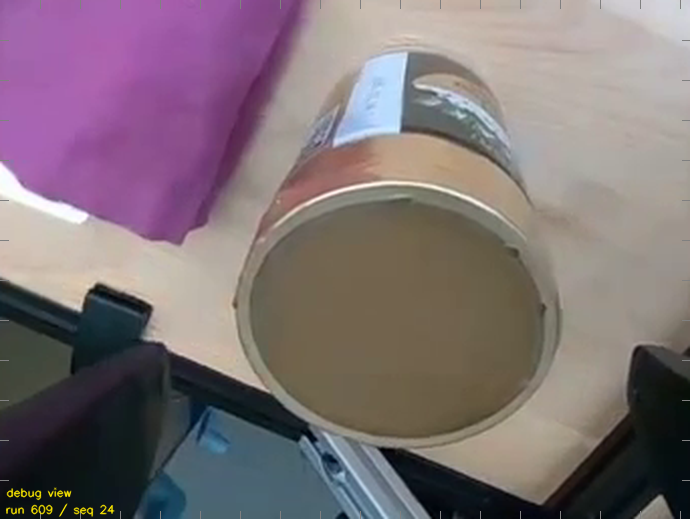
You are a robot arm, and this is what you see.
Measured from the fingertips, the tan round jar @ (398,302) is 1.2 cm away.
